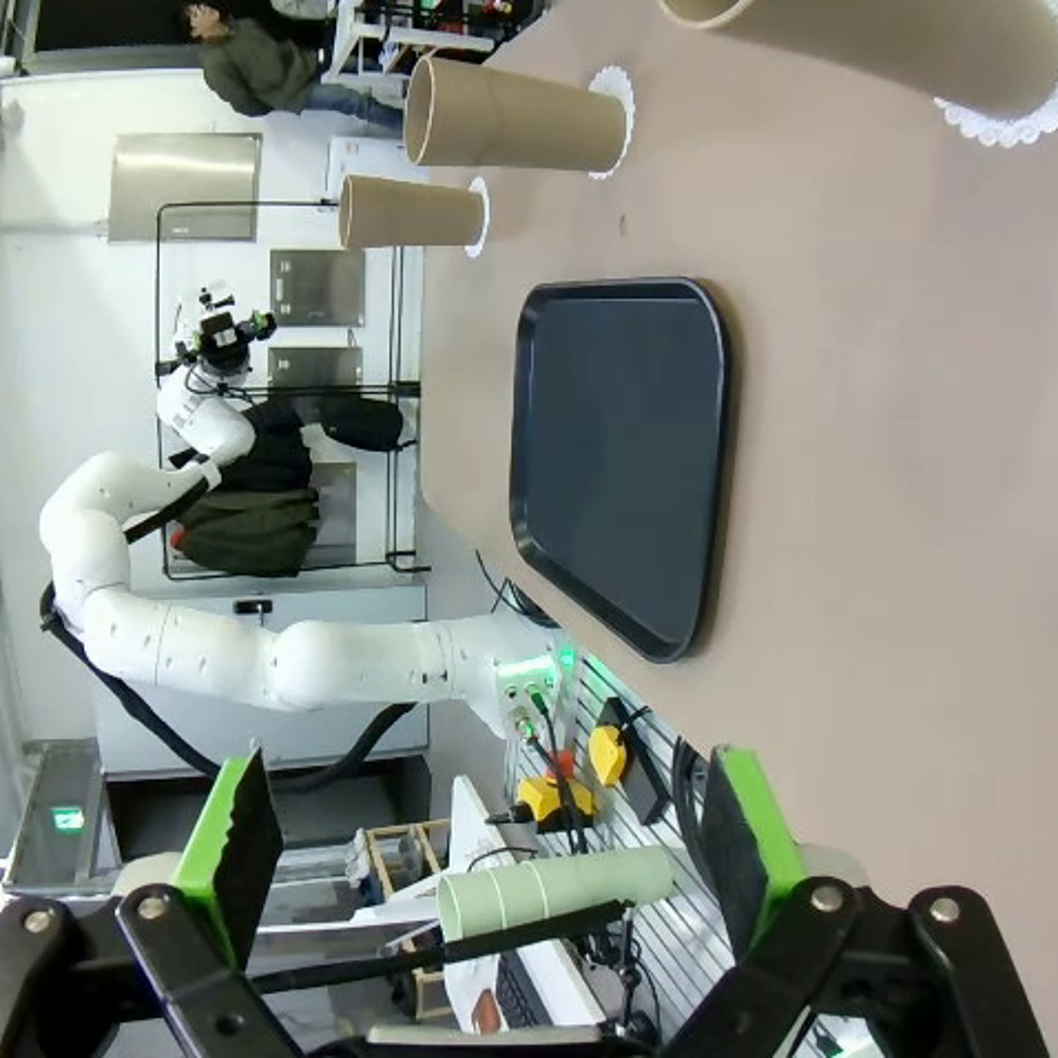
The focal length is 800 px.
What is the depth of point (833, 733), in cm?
39.3
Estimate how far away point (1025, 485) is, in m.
0.272
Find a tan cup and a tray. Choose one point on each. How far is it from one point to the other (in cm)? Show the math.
Tan cup: at (472, 116), depth ≈ 50.4 cm
Tray: at (625, 361), depth ≈ 58.4 cm
Difference in the image plane ≈ 19.8 cm
Depth difference = 58.4 - 50.4 = 8.0 cm
Straight-line distance = √(difference in the image plane² + depth difference²) = √(19.8² + 8.0²) = 21.4 cm
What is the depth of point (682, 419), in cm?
51.9
